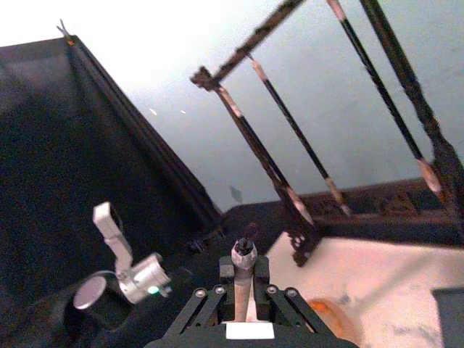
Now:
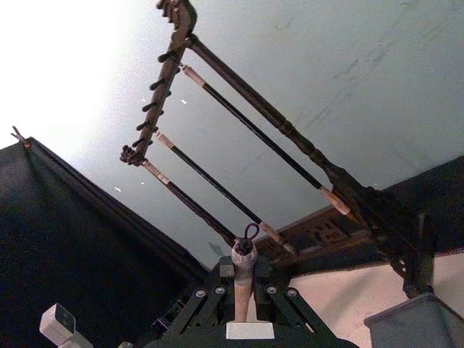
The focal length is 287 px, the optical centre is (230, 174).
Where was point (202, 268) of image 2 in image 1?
[215, 210]
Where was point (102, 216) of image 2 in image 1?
[132, 134]
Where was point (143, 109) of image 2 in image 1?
[255, 31]
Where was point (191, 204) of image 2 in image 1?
[256, 143]
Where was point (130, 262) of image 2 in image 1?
[149, 185]
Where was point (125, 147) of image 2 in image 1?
[203, 68]
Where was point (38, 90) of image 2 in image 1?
out of view
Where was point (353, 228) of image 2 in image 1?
[429, 206]
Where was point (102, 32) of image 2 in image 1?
out of view
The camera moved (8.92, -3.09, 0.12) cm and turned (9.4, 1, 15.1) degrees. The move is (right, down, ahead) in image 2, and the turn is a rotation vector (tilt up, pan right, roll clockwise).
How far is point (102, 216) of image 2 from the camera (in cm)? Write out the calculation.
Same point in image 1: (132, 134)
Lens distortion: small
Without the rotation = (132, 134) rotated by (-9.4, -1, -15.1) degrees = (126, 208)
Shift in x = 126 - 102 = 24 px
Pixels from centre = 126 - 230 = -104 px
Depth = (focal length · move right - pixels from centre · move ahead) / shift = (287 · 8.92 - (-104) · 0.12) / 24 = (2560.04 - (-12.48)) / 24 = 2572.52 / 24 = 107.2 cm
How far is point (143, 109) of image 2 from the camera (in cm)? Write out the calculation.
Same point in image 1: (255, 31)
Lens distortion: small
Without the rotation = (255, 31) rotated by (-9.4, -1, -15.1) degrees = (219, 85)
Shift in x = 219 - 143 = 76 px
Pixels from centre = 219 - 230 = -11 px
Depth = (focal length · move right - pixels from centre · move ahead) / shift = (287 · 8.92 - (-11) · 0.12) / 76 = (2560.04 - (-1.32)) / 76 = 2561.36 / 76 = 33.7 cm
